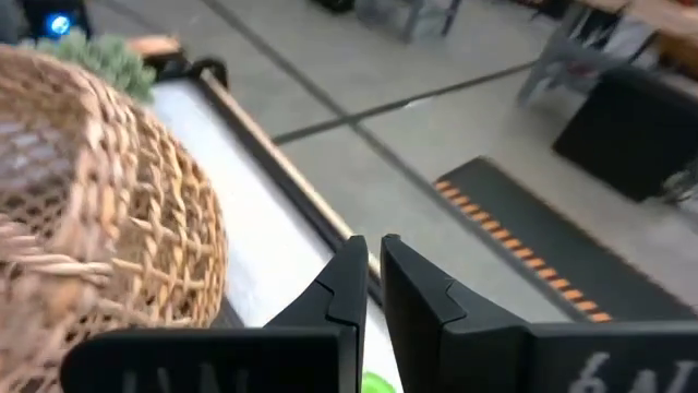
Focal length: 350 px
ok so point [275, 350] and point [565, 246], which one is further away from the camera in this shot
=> point [565, 246]
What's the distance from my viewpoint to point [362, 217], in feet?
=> 5.6
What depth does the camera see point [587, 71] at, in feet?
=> 7.6
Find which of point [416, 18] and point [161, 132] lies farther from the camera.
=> point [416, 18]
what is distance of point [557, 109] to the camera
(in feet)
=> 9.4
